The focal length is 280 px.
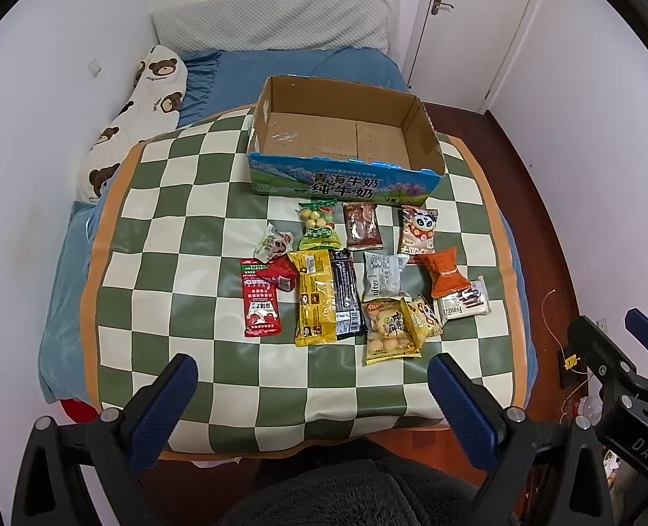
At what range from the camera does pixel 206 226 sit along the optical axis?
44.2cm

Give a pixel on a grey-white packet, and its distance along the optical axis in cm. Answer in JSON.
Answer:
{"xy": [384, 274], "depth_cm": 43.9}

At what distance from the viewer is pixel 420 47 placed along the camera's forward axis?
1.44 metres

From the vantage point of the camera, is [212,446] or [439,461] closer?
[212,446]

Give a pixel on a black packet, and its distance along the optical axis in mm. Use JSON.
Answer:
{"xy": [346, 299], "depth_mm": 425}

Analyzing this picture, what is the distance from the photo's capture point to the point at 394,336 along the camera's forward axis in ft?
1.34

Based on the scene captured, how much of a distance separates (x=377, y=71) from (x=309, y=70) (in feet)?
1.23

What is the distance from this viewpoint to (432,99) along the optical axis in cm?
188.4

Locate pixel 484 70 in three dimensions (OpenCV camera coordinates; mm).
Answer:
(1290, -1538, 1543)

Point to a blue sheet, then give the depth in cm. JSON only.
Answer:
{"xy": [265, 63], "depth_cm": 127.1}

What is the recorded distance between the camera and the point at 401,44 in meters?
1.41

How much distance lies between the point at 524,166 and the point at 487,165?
1.367 ft

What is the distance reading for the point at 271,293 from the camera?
1.391ft

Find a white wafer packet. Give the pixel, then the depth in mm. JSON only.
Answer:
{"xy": [465, 304], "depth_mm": 431}

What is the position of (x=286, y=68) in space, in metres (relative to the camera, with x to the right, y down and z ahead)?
(-0.192, -1.073, 1.254)

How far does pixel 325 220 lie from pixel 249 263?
142 millimetres

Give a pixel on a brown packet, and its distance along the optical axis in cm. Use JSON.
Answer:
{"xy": [362, 227], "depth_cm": 46.8}

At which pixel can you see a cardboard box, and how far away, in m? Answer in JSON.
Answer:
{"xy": [424, 147], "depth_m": 0.470}

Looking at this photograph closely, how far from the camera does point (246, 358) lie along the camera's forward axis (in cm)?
38.7

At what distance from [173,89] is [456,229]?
142.8cm

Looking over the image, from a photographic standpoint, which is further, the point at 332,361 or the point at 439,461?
the point at 439,461

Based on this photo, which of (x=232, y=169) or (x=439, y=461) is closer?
(x=232, y=169)

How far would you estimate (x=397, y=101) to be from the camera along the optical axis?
0.49 m
